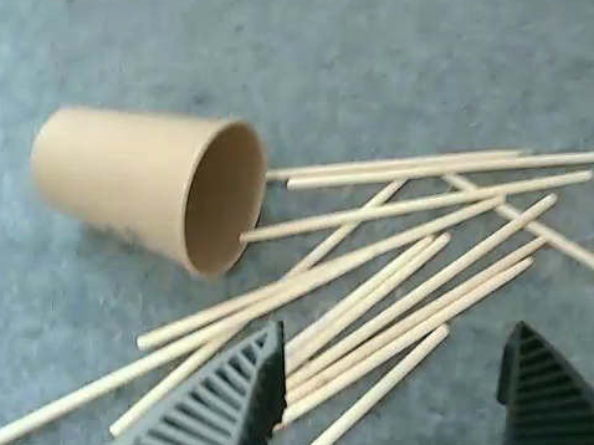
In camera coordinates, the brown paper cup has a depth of 202 millimetres.
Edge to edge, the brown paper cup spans 50 millimetres.
